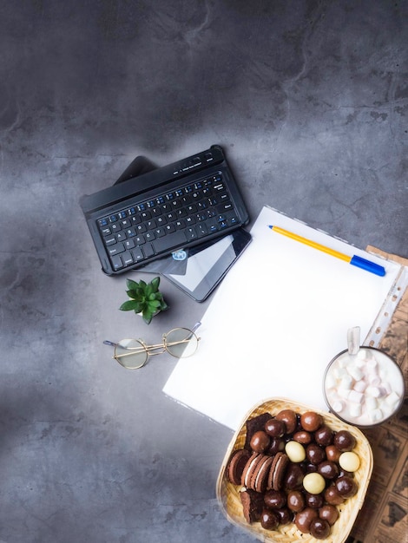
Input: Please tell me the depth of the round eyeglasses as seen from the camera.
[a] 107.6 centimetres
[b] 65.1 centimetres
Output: [a]
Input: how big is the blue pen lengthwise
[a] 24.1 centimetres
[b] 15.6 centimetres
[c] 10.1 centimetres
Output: [b]
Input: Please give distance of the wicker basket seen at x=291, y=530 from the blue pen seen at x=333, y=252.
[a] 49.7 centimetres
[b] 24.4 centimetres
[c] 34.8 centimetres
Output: [c]
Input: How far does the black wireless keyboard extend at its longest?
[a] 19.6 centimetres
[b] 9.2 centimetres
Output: [a]
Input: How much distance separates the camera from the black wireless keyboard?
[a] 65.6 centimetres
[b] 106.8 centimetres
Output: [b]
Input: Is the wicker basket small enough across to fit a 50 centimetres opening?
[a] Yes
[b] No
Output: [a]
